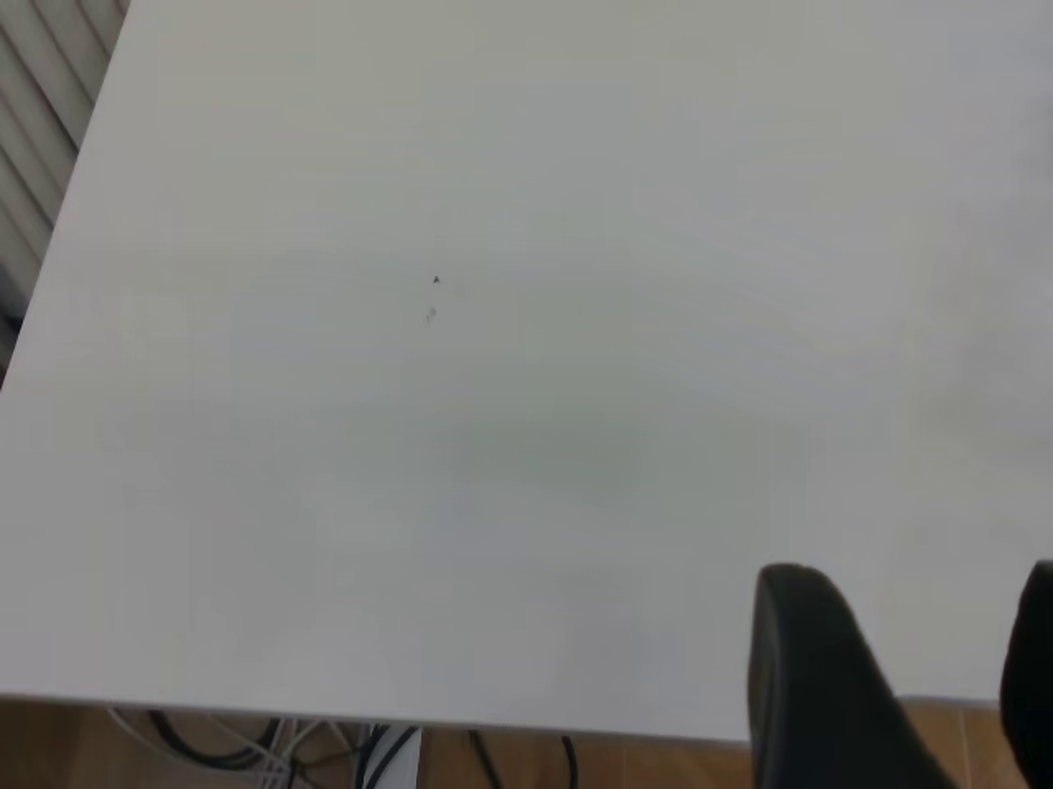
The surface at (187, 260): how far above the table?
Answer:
About 0.0 cm
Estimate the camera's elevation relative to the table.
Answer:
About 47.6 cm
